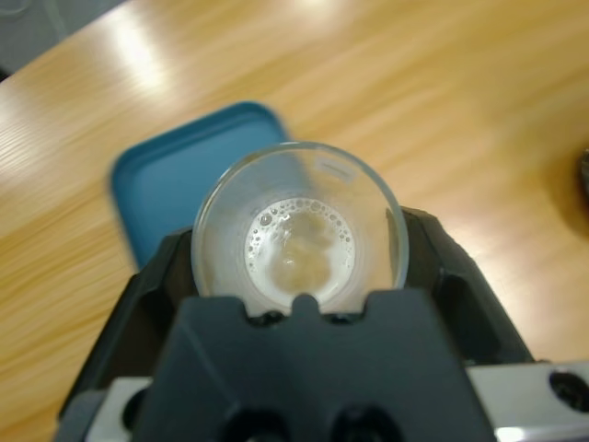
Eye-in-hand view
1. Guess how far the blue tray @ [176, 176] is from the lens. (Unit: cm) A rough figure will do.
25 cm.
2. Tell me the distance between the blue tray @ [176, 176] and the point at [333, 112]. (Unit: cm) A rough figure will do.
15 cm.
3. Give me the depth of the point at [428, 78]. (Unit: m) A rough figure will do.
0.23 m.
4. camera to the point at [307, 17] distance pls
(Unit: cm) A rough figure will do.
24 cm.
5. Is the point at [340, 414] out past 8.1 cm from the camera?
No.
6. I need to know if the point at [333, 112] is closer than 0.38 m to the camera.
Yes.
